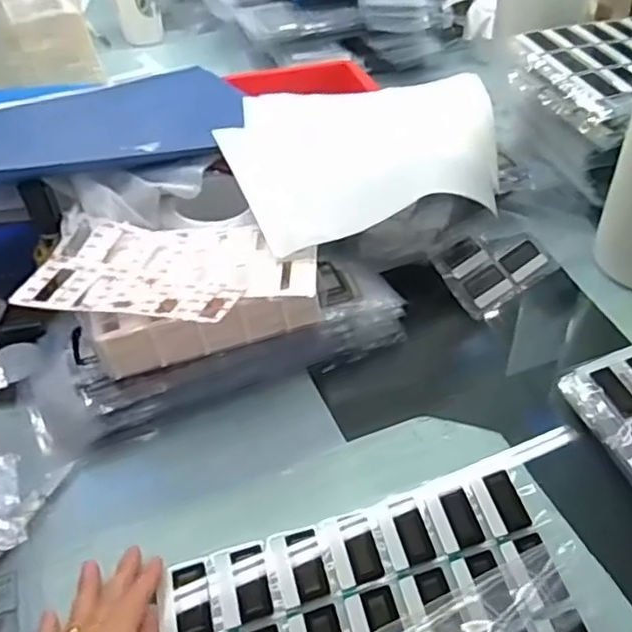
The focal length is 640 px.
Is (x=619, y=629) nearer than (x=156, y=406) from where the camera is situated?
Yes

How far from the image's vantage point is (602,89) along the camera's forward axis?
0.678m

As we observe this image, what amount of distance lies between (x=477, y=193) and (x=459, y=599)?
38.9 cm

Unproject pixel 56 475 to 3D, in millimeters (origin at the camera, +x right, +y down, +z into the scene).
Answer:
(-199, 128, 560)

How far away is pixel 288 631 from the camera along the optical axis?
45.3 cm

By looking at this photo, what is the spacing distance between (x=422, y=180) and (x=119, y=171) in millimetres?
284

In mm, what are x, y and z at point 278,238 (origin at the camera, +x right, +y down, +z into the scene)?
(-29, -69, 594)

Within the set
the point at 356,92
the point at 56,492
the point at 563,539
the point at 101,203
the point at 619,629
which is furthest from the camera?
the point at 356,92

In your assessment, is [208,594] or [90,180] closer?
[208,594]

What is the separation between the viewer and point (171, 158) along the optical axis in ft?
2.192

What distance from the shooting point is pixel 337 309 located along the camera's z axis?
1.987 feet

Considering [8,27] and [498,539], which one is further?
[8,27]

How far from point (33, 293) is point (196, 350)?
0.448 feet

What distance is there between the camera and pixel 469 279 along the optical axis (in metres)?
0.671

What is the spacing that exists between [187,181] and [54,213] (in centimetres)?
12.0

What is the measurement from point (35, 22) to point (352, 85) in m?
0.442

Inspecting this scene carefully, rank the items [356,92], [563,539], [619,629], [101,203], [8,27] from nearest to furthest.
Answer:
[619,629]
[563,539]
[101,203]
[356,92]
[8,27]

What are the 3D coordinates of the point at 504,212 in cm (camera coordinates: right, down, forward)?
(21.1, -11.5, 68.8)

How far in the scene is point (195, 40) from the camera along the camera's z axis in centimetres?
114.2

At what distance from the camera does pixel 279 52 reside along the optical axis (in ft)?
3.213

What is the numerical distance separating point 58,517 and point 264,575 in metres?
0.179

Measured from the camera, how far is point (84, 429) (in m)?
0.567

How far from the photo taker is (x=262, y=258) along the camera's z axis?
1.906 feet
